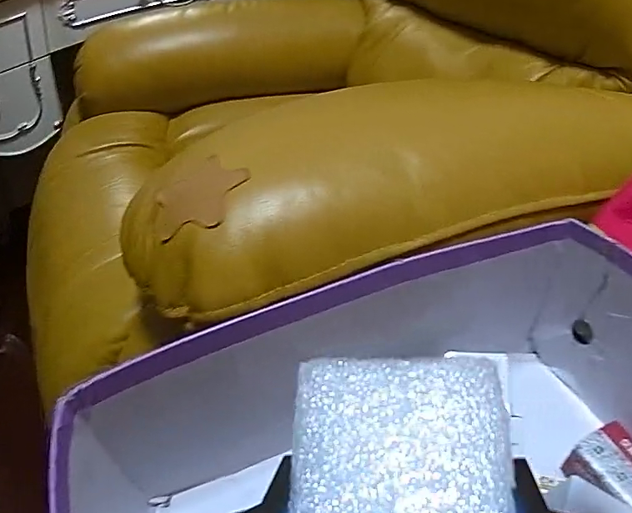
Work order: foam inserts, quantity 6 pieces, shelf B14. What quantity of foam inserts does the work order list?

6 pieces

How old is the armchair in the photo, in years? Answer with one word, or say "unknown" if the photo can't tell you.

Unknown

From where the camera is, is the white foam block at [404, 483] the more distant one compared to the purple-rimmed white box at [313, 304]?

No.

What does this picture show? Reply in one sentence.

A white foam block is held over an open white box with a purple rim, in front of a mustard-yellow leather seat with a brown star-shaped patch.

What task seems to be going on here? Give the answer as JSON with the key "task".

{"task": "moving a foam block into or out of a box"}

